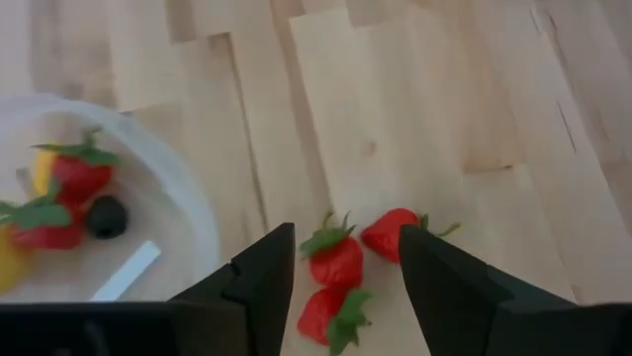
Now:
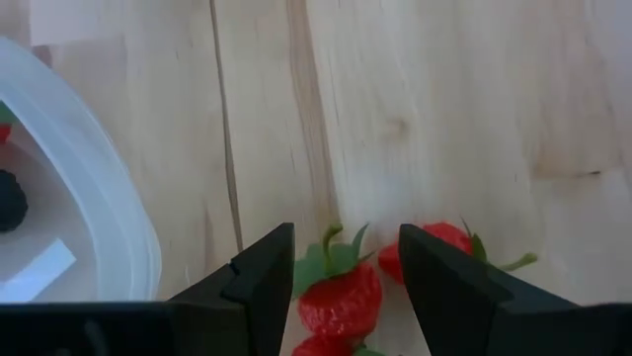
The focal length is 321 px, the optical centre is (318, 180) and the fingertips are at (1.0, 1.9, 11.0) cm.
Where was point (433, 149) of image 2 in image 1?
[393, 159]
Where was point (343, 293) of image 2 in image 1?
[338, 253]
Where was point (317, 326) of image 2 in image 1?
[322, 278]
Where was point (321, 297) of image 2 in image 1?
[324, 257]
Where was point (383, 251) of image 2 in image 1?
[362, 227]
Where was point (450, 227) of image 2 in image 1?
[404, 210]
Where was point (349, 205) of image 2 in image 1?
[338, 200]
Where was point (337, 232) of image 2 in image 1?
[331, 215]
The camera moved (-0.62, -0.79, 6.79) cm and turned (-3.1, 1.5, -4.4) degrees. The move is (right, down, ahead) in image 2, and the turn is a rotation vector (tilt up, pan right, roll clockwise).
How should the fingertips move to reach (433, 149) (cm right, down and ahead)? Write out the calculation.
Match in image 1: (393, 159)
Lens distortion: small
With the camera's turn undone = (393, 159) rotated by (3.1, -1.5, 4.4) degrees = (387, 147)
Shift in x = 387 − 433 = -46 px
Pixels from centre = 387 − 318 = 69 px
Depth = (focal length × move right − pixels from centre × move ahead) / shift = (321 × (-0.62) − 69 × 6.79) / (-46) = (-199.02 − 468.51) / (-46) = -667.53 / (-46) = 14.5 cm
Right of the camera = (x − centre x) × depth / focal length = (433 − 318) × 14.5 / 321 = 5.2 cm
Down from the camera = (y − centre y) × depth / focal length = (149 − 180) × 14.5 / 321 = -1.4 cm
From the fingertips = (right, down, depth) − fingertips = (5.2, -1.4, 14.5) − (1.0, 1.9, 11.0) = (4.2, -3.3, 3.5) cm
Is that point where the fingertips would close? no
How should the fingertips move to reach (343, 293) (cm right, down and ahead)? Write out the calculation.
Match in image 1: (338, 253)
Lens distortion: small
With the camera's turn undone = (338, 253) rotated by (3.1, -1.5, 4.4) degrees = (324, 236)
Shift in y = 236 − 293 = -57 px
Pixels from centre = 236 − 180 = 56 px
Depth = (focal length × move down − pixels from centre × move ahead) / shift = (321 × (-0.79) − 56 × 6.79) / (-57) = (-253.59 − 380.24) / (-57) = -633.83 / (-57) = 11.1 cm
Right of the camera = (x − centre x) × depth / focal length = (343 − 318) × 11.1 / 321 = 0.9 cm
Down from the camera = (y − centre y) × depth / focal length = (293 − 180) × 11.1 / 321 = 3.9 cm
From the fingertips = (right, down, depth) − fingertips = (0.9, 3.9, 11.1) − (1.0, 1.9, 11.0) = (-0.1, 2.0, 0.1) cm
Is that point where the fingertips would close? no
